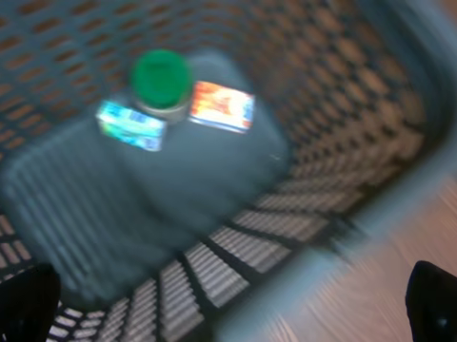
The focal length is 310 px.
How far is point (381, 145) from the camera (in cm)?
27.6
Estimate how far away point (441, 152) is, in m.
0.203
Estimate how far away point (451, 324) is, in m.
0.068
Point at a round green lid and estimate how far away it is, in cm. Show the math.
Location: (160, 71)
Opposite edges: (147, 52), (173, 105)
Size in the image = √((173 − 147)² + (105 − 52)²) = 59 px
Physical size ≈ 6.9 cm
Depth = focal length × physical size ÷ size in the image = 310 × 6.9 ÷ 59 = 36.3 cm
